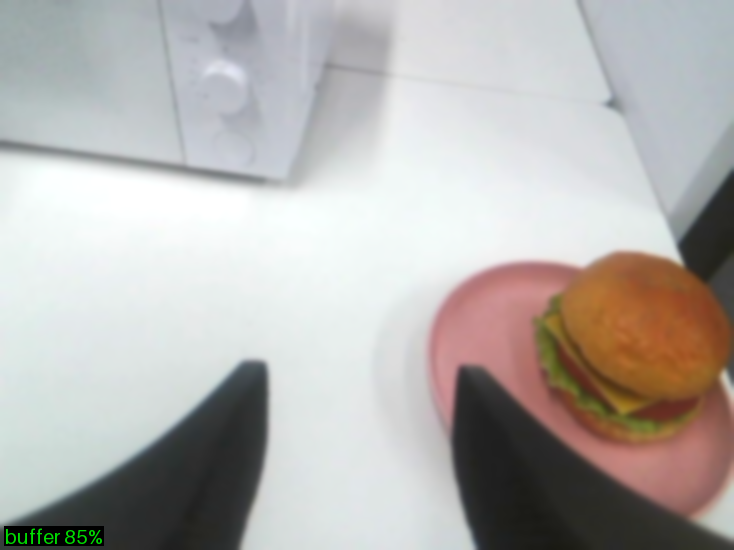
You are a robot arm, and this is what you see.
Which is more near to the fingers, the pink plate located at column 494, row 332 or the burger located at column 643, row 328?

When the pink plate located at column 494, row 332 and the burger located at column 643, row 328 are compared by distance to the fingertips, the closer is the burger.

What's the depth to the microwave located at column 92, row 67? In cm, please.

The camera depth at the microwave located at column 92, row 67 is 44.7 centimetres.

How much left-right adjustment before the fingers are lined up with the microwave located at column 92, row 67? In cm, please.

Laterally, the microwave located at column 92, row 67 lies away from the gripper tips by 20.5 centimetres left.

